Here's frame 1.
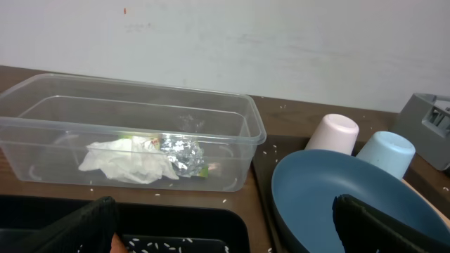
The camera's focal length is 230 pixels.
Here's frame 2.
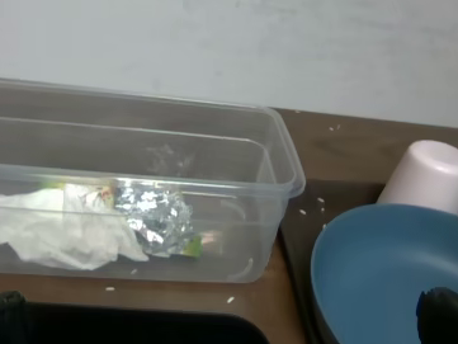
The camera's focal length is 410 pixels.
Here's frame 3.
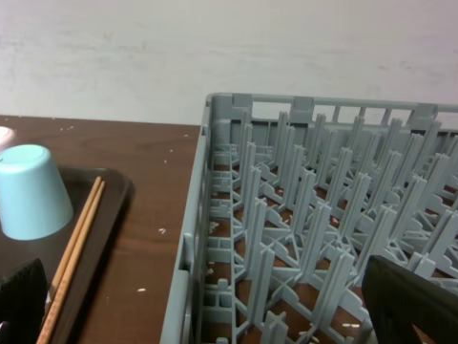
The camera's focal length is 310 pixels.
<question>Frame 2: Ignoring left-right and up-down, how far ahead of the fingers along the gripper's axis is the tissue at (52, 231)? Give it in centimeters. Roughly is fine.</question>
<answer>15</answer>
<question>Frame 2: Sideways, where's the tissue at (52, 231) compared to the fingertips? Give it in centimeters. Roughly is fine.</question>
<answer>left: 11</answer>
